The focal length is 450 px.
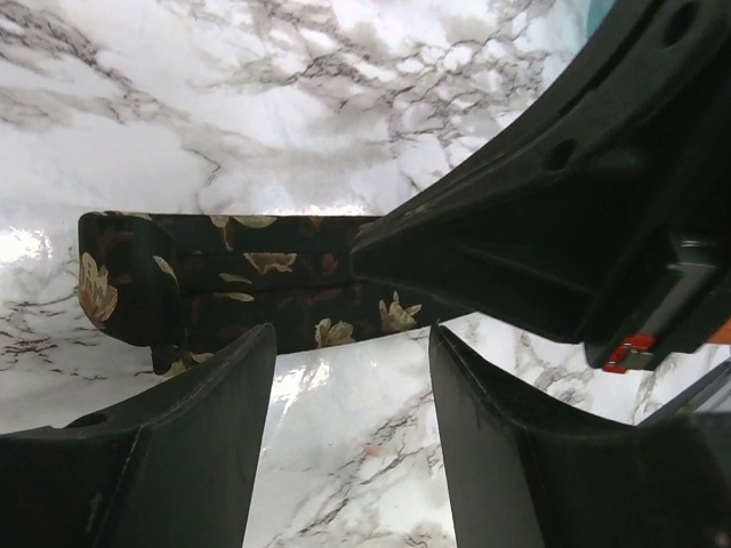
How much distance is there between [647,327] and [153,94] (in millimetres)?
204

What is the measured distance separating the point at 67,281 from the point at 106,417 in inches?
4.69

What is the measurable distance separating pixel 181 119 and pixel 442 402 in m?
0.165

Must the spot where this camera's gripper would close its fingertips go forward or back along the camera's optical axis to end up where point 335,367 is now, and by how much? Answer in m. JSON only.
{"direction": "forward", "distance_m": 0.090}

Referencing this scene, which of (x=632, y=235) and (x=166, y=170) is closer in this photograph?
(x=632, y=235)

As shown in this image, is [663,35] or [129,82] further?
[129,82]

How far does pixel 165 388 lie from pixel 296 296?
0.421 ft

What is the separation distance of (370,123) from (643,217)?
18.3cm

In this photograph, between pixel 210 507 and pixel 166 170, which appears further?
pixel 166 170

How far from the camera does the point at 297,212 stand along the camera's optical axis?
23.0cm

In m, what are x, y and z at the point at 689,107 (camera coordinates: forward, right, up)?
(0.089, 0.065, 0.035)

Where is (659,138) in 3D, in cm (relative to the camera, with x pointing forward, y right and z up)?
(9.8, 6.4, 3.1)

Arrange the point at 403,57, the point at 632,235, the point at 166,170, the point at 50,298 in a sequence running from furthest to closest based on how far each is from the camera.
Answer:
the point at 403,57, the point at 166,170, the point at 50,298, the point at 632,235

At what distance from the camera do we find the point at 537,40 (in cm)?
36.9

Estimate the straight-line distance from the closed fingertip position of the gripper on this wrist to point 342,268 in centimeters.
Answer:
9.0

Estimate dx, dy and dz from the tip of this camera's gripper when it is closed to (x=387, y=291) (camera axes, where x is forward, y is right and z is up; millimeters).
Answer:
(99, 17, 12)

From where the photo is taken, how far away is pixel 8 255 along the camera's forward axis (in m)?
0.159

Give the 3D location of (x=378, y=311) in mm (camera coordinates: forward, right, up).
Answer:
(244, 5, -17)

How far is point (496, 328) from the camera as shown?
32.1cm

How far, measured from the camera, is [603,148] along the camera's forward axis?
9.8cm

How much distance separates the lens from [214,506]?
9.0 centimetres

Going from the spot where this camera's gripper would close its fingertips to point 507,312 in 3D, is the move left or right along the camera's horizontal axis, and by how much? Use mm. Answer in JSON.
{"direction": "right", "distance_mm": 53}

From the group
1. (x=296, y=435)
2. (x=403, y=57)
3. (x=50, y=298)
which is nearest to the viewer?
(x=50, y=298)

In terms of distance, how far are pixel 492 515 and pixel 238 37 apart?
0.226 meters

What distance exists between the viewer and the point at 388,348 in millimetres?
262

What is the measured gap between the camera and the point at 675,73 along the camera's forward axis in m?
0.082

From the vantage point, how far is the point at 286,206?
0.226 m
